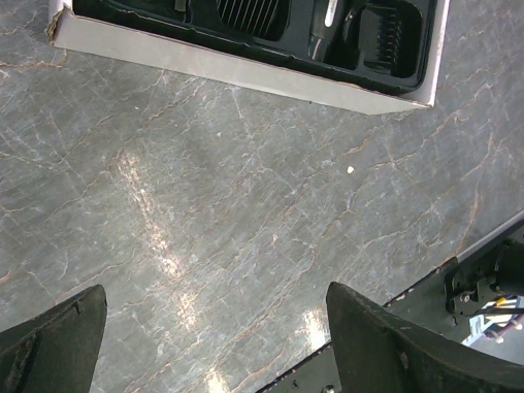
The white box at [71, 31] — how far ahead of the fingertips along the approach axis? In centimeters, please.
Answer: 13.5 cm forward.
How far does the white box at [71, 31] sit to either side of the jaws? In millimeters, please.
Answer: For the white box at [71, 31]: 75 mm to the left.
